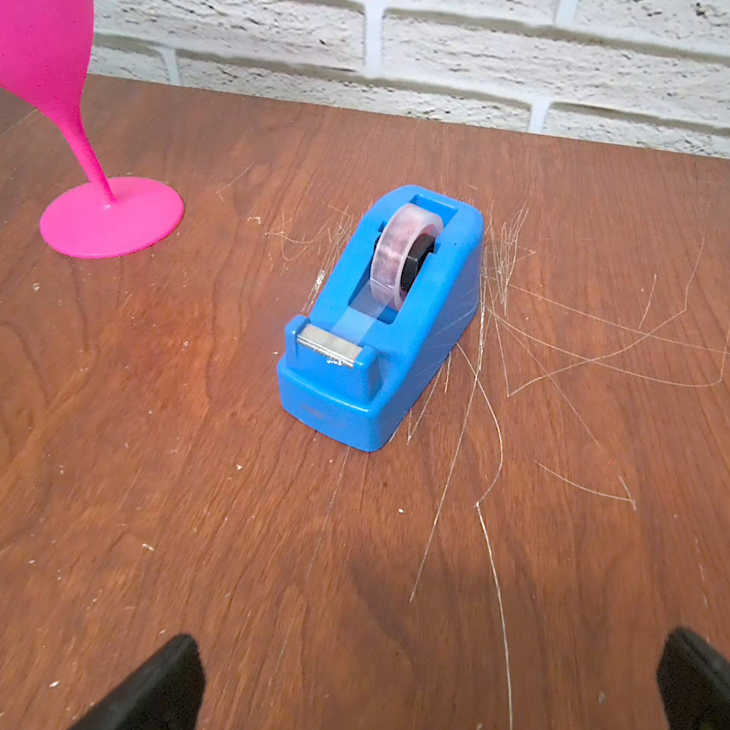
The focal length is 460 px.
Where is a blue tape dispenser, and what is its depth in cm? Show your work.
Position in the image: (394, 309)
Opposite edges: (308, 425), (463, 203)
Span in the image = sqrt((463 - 308)^2 + (425 - 203)^2) = 271 px
Real span ≈ 11.3 cm
Depth = focal length * real span / span in the image = 460 * 11.3 / 271 = 19.2 cm
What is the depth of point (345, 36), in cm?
36.0
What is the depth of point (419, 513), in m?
0.17
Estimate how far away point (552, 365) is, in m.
0.22
